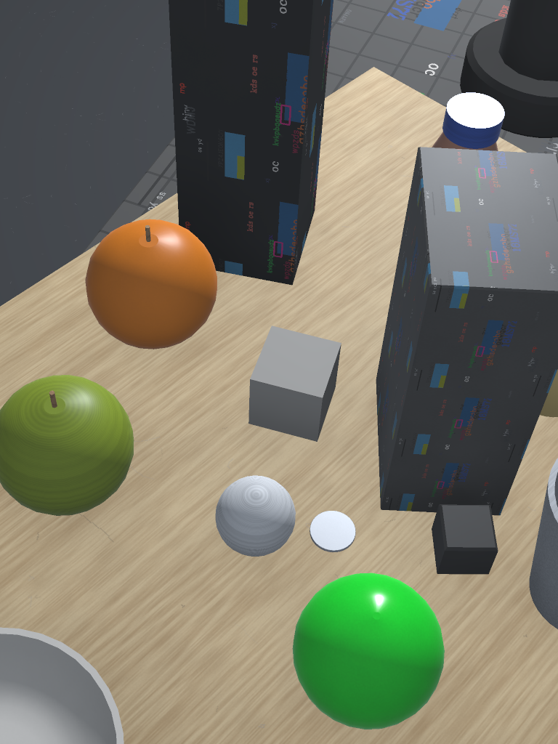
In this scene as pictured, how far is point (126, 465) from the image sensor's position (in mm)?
516

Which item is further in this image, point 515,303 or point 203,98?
point 203,98

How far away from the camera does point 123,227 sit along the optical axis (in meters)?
0.581

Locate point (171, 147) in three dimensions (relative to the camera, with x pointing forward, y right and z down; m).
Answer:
(0.726, -0.075, -0.157)

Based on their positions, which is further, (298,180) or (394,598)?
(298,180)

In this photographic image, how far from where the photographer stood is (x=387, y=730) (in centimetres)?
47.2

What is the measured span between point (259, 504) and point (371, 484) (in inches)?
3.21

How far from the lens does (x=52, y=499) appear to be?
0.498m

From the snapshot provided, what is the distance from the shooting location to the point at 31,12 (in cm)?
214.6

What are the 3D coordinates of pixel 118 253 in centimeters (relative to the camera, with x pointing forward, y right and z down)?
(56.4, -8.7, -6.4)

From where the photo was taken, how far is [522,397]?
0.467 meters

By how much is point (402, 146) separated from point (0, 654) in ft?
1.460

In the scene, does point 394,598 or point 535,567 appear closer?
point 394,598

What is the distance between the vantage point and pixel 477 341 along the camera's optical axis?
0.438 m

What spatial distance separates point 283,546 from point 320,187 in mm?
278

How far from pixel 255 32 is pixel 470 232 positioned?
16.3cm

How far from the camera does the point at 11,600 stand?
50.4cm
